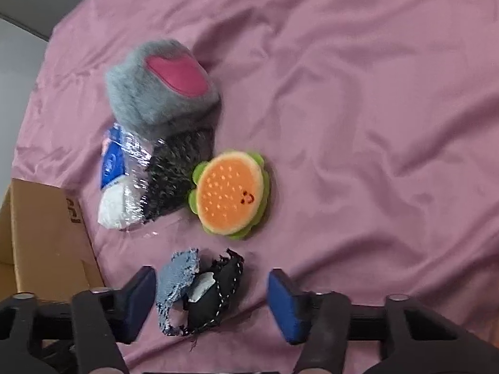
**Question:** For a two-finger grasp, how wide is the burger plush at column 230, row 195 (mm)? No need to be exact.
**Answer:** That'd be about 51 mm.

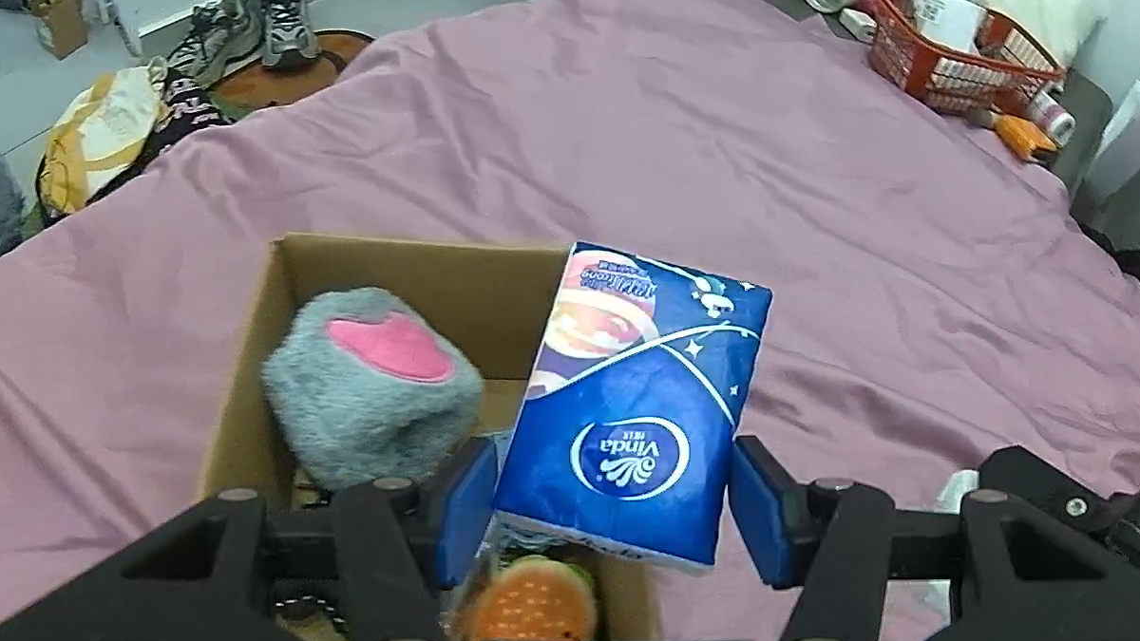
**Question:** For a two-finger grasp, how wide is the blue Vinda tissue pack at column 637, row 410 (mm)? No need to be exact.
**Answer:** That'd be about 44 mm.

